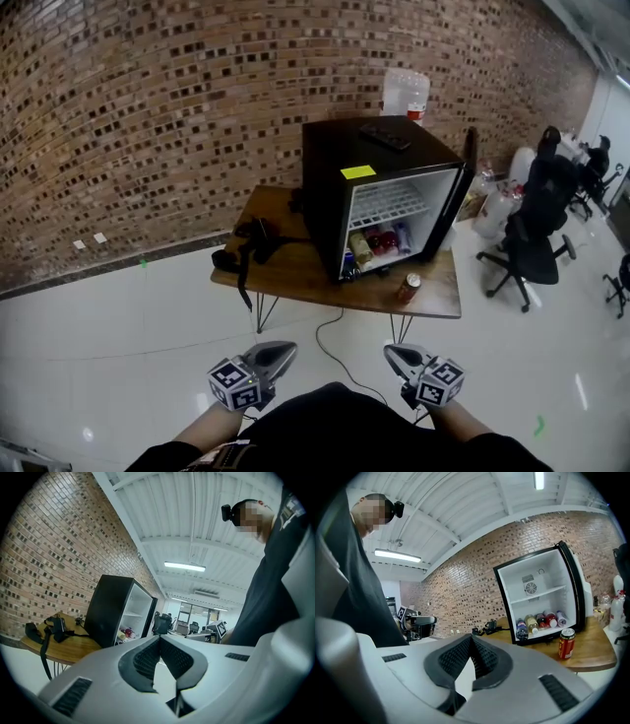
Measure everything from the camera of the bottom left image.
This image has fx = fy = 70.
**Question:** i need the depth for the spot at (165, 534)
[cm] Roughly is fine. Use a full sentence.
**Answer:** The image puts the spot at (165, 534) at a depth of 168cm.

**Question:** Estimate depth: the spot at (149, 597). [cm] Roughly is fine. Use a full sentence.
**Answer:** From where the picture was taken, the spot at (149, 597) is about 80cm away.

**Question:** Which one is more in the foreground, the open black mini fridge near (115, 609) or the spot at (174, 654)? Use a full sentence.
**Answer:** Of the open black mini fridge near (115, 609) and the spot at (174, 654), the camera is closer to the spot at (174, 654).

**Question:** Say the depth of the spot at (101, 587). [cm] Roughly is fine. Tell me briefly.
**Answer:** The camera depth at the spot at (101, 587) is 50cm.

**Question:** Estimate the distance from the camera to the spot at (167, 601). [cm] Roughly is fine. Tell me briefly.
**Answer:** The spot at (167, 601) sits 498cm from the camera.

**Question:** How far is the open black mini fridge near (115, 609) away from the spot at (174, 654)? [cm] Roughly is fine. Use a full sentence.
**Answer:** The estimated distance from the spot at (174, 654) to the open black mini fridge near (115, 609) is 44cm.

